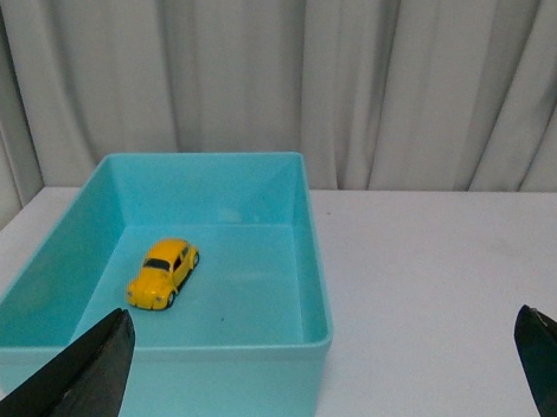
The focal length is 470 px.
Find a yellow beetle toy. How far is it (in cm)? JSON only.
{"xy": [164, 273], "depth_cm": 45.9}
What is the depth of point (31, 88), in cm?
56.0
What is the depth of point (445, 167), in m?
0.608
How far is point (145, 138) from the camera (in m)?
0.581
